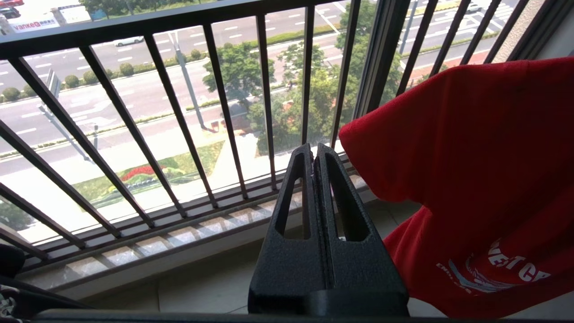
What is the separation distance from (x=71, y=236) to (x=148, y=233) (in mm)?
244

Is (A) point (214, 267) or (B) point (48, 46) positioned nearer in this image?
(B) point (48, 46)

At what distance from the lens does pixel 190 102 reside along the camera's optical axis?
0.799 meters

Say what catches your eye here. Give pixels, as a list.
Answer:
- garment (484,170)

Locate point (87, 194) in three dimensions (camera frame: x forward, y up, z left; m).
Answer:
(0.918, -0.090, 0.635)

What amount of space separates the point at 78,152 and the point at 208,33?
19.26 inches

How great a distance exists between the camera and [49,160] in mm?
781

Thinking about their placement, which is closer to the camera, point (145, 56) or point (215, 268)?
point (145, 56)

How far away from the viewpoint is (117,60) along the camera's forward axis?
0.650m

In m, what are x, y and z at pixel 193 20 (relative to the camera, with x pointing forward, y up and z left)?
(0.625, 0.311, 0.203)

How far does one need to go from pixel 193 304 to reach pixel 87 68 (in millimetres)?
950

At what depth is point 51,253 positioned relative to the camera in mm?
1026

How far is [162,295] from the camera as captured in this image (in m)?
1.205

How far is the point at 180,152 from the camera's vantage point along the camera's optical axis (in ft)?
3.039

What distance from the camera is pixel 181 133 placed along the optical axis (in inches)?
34.32

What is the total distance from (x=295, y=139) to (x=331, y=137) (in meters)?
0.156

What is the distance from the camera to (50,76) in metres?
0.626
